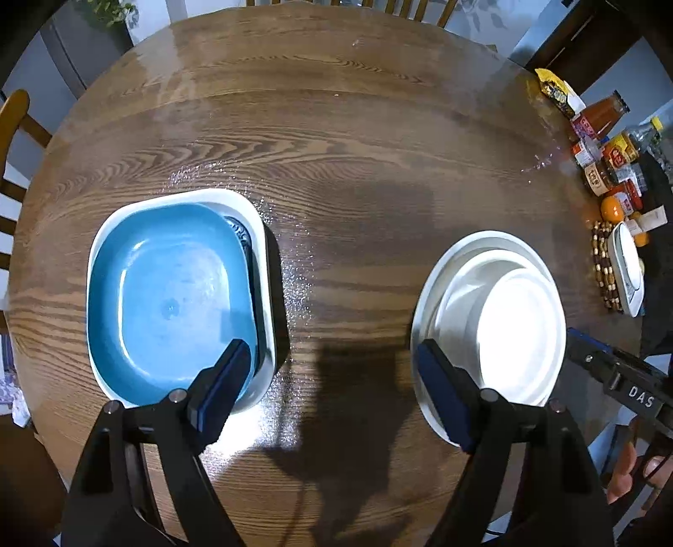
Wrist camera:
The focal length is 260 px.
The estimated depth of the spot at pixel [484, 366] from the camera is 11.2 cm.
In this image, the depth of the round wooden table @ [336, 147] is roughly 20.4 cm.
The spot at pixel [225, 396] appears at a camera distance of 8.4 cm.
